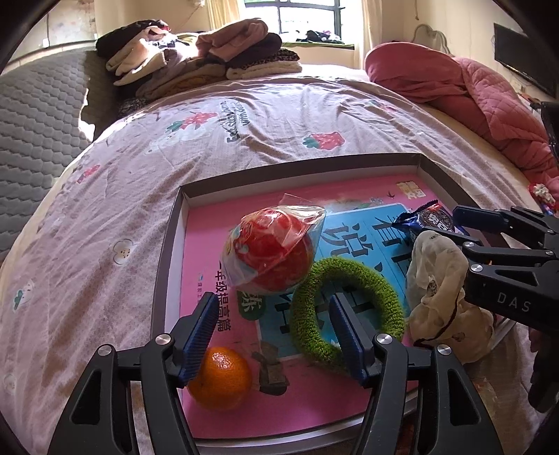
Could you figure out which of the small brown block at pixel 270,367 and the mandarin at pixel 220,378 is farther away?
The small brown block, by depth.

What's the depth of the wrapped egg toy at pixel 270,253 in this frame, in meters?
That's 0.106 m.

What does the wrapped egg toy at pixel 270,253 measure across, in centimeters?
About 4.8 cm across.

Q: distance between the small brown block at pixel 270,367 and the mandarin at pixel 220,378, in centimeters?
Roughly 3.9 cm in a straight line.

